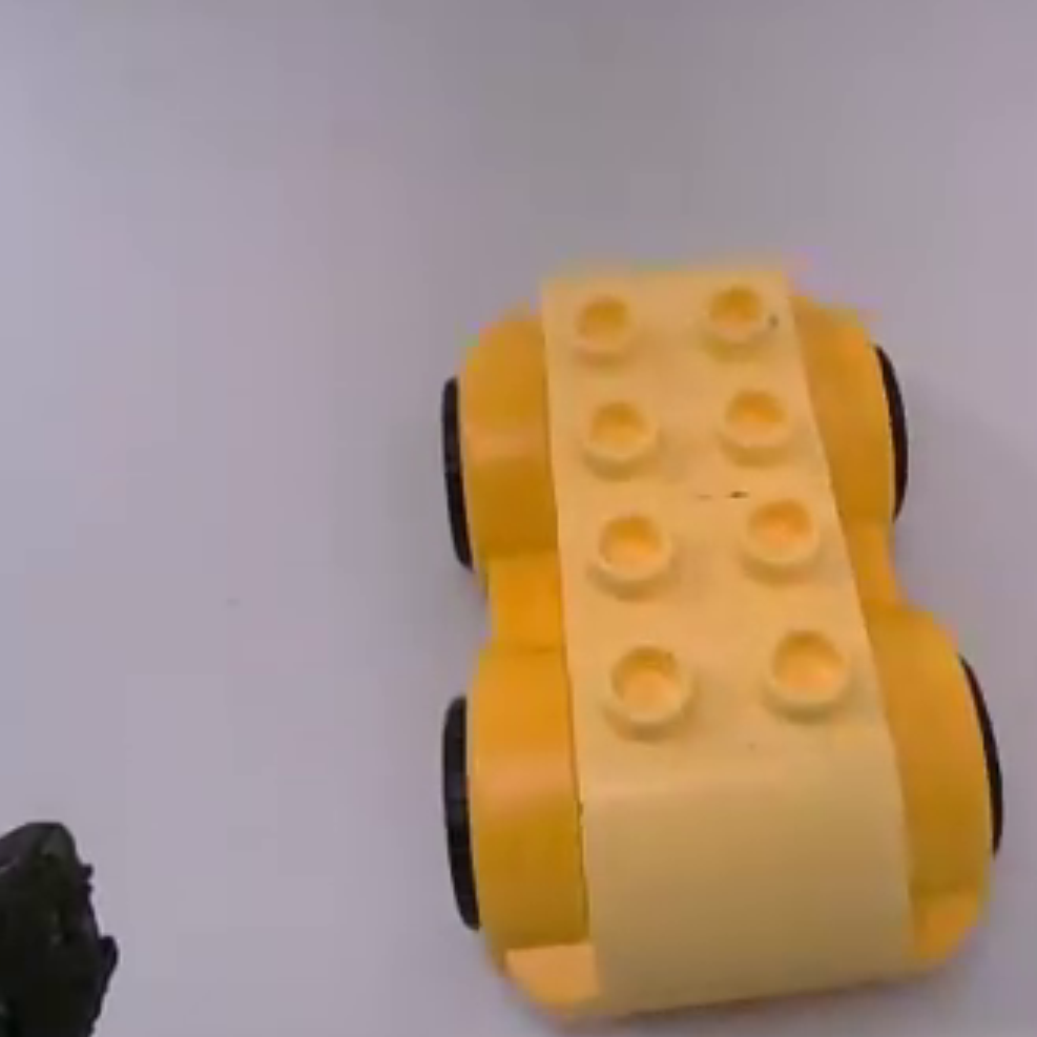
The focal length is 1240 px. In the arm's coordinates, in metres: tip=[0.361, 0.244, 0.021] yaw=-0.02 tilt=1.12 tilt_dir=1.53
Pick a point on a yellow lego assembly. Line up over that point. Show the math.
Yellow lego assembly: at (726, 786)
Where the gripper would land: (684, 1010)
Error right in the image: about 0.004 m
Error up in the image: about 0.016 m
Image right, in the arm's axes = (cos(yaw), sin(yaw)) = (cos(-0.02), sin(-0.02)) = (1.000, -0.020)
Image up, in the arm's axes = (-sin(yaw), cos(yaw)) = (0.020, 1.000)
Move = error right * image right + error up * image up = 0.004 * (1.000, -0.020) + 0.016 * (0.020, 1.000) = (0.004, 0.016) m
New position = tip + move = (0.361, 0.244) + (0.004, 0.016) = (0.365, 0.260) m
Distance to move = sqrt(0.004^2 + 0.016^2) = 0.016 m
Lined up to begin with (within 0.02 m)? 0.016 < 0.02, so yes
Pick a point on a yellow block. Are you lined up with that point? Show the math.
Yellow block: at (748, 855)
Where the gripper would land: (684, 1010)
Error right in the image: about 0.006 m
Error up in the image: about 0.010 m
Image right, in the arm's axes = (cos(yaw), sin(yaw)) = (cos(-0.02), sin(-0.02)) = (1.000, -0.020)
Image up, in the arm's axes = (-sin(yaw), cos(yaw)) = (0.020, 1.000)
Move = error right * image right + error up * image up = 0.006 * (1.000, -0.020) + 0.010 * (0.020, 1.000) = (0.006, 0.010) m
New position = tip + move = (0.361, 0.244) + (0.006, 0.010) = (0.367, 0.254) m
Distance to move = sqrt(0.006^2 + 0.010^2) = 0.012 m
Lined up (within 0.02 m)? 0.012 < 0.02, so yes
